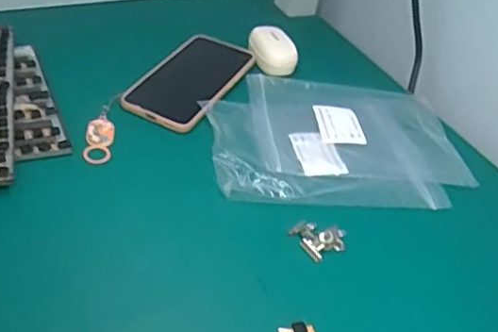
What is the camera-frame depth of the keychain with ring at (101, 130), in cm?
56.1
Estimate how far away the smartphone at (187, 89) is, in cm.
62.7
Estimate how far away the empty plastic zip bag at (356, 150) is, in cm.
57.9
